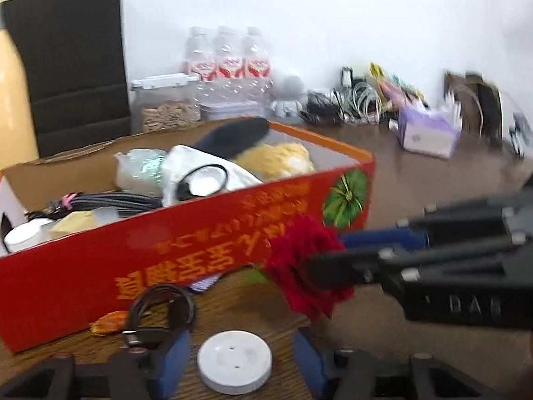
If the rose at x=295, y=276 slid steadily leftward across the picture while the tissue pack at x=429, y=131 stayed put, would their side-to-side gap shrink at first?
no
Would the lens need a longer focus distance for the rose at x=295, y=276 than for the tissue pack at x=429, y=131?
no
To tow the tissue pack at x=429, y=131 closer to the centre of the photo, which side of it should the rope be tied to, right or left?
left
After a pan to centre the red cardboard box at x=171, y=265 that goes twice as far as needed, on which side of centre does the red cardboard box at x=171, y=265 end up, right or left?
right
